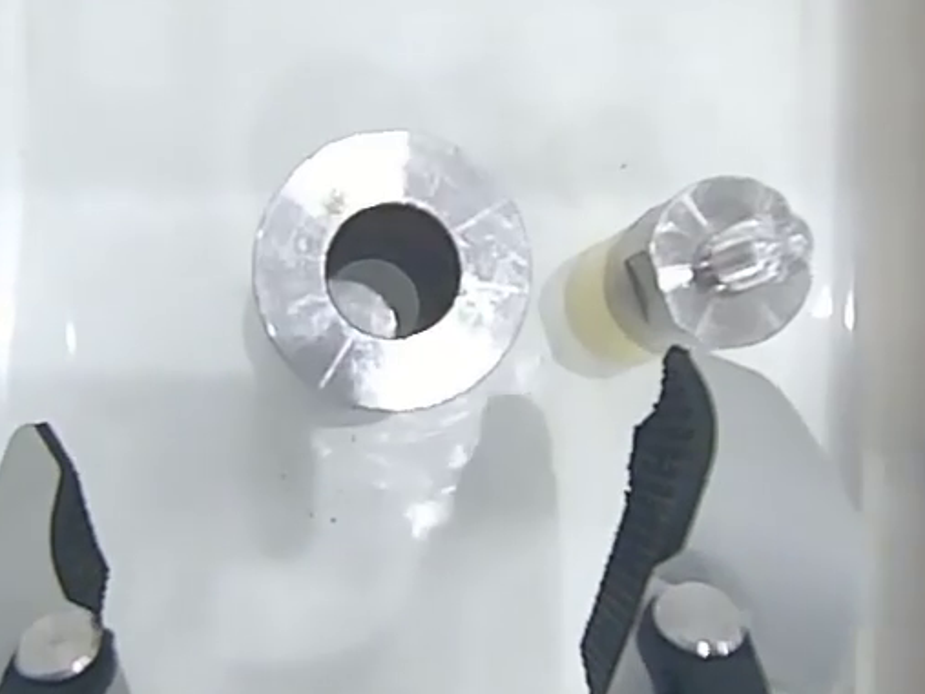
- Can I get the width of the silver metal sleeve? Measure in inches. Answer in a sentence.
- I'd say 1.5 inches.
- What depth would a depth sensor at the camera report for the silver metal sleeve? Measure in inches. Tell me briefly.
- Close to 4.7 inches.
